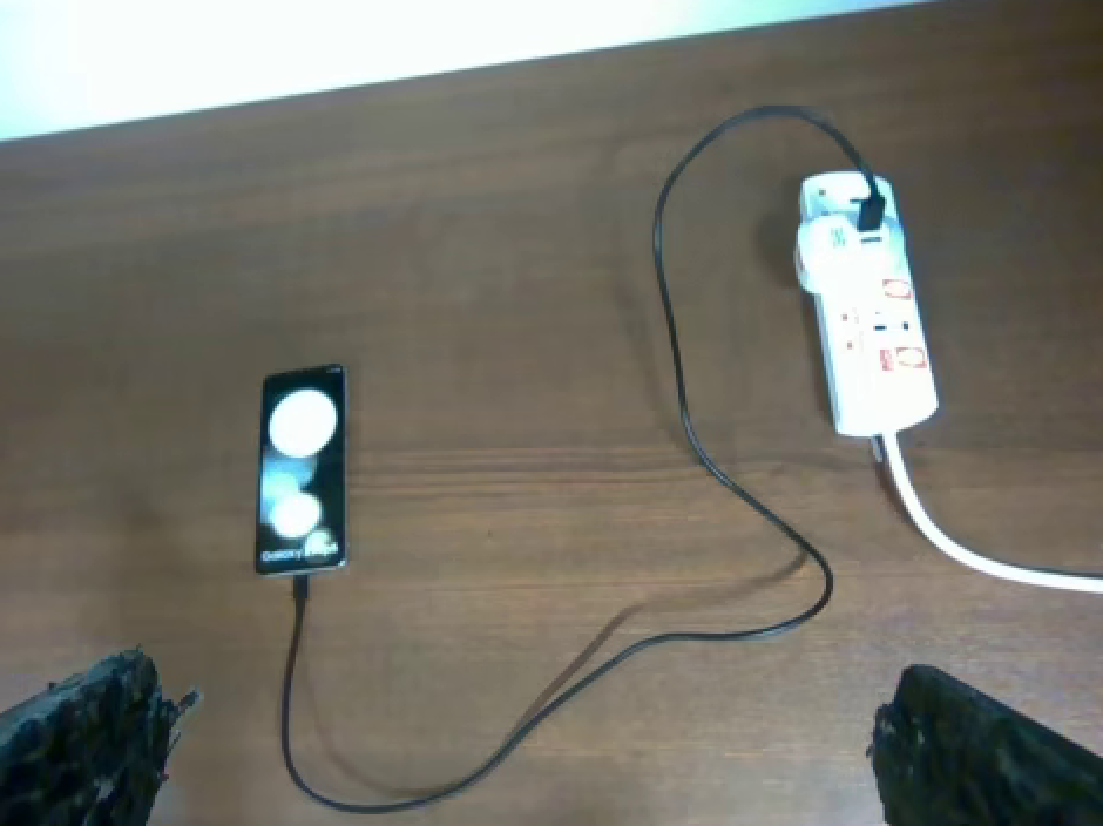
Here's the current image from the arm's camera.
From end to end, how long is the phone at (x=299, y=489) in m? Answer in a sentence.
I'd put the phone at (x=299, y=489) at 0.163 m.
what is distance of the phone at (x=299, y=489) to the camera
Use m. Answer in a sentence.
The depth is 0.581 m.
